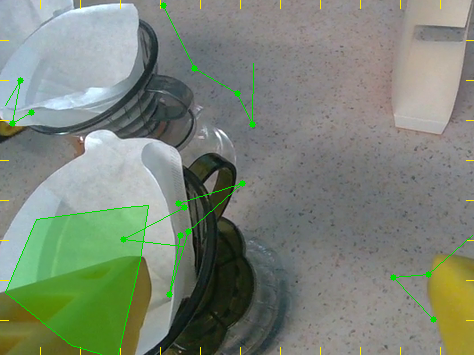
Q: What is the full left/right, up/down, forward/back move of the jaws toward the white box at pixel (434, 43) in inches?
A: 5.2 to the right, then 0.6 up, then 9.9 forward
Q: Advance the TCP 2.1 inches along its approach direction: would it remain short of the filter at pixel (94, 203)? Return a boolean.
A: true
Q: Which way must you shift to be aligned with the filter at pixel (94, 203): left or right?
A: left
